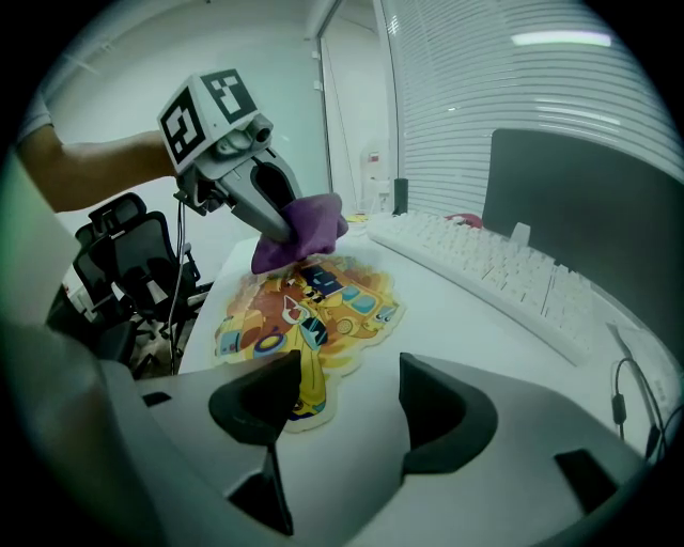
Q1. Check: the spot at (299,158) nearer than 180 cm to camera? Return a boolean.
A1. True

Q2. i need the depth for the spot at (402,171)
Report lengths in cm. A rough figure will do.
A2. Maybe 56 cm.

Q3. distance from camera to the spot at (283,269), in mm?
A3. Its depth is about 237 mm.

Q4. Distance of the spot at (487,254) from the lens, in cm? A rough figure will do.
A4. 17 cm or so.

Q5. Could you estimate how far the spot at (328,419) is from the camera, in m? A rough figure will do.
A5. 0.08 m from the camera.

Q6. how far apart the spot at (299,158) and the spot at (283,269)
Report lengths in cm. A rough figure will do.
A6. 140 cm or so.

